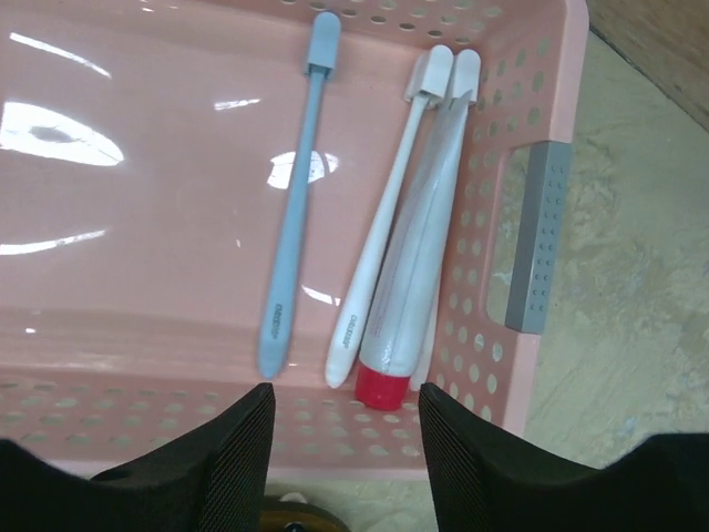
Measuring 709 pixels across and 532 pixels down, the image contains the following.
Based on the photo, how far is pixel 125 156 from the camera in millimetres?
237

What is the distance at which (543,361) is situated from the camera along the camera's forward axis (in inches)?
11.67

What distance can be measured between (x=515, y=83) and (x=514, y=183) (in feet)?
0.15

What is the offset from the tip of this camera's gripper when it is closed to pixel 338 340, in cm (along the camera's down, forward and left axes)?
(0.3, 11.6, 0.7)

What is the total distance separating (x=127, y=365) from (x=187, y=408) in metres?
0.05

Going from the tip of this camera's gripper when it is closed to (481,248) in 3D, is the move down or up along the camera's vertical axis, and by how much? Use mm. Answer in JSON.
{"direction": "up", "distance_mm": 46}

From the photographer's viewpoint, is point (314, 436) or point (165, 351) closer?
point (314, 436)

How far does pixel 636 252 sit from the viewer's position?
0.30 metres

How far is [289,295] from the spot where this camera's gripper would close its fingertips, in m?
0.11

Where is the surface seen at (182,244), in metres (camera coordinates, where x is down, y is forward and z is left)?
(-0.011, 0.246, 0.088)

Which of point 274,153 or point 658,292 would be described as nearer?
point 274,153

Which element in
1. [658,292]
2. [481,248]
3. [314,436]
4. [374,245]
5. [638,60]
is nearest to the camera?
[314,436]

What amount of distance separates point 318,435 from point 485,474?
151 millimetres

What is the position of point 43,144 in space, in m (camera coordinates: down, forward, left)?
(-0.058, 0.230, 0.149)

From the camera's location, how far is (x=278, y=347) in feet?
0.83

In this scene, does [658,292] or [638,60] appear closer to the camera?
[638,60]

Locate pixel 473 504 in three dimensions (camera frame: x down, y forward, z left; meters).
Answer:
(0.041, 0.081, -0.020)

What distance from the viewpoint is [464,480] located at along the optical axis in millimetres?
87

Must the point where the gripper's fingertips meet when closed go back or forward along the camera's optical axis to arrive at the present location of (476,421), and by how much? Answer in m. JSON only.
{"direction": "back", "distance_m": 0.041}

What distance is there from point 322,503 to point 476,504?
0.22 meters

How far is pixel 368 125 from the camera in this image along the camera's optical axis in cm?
25.8

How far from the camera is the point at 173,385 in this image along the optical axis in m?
0.24

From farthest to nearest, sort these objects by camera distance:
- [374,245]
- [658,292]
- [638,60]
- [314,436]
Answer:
[658,292] → [638,60] → [374,245] → [314,436]

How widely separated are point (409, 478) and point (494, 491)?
0.448 feet

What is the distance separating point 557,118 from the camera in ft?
0.64

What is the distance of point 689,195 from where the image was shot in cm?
30.5

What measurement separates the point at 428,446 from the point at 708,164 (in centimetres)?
29.9
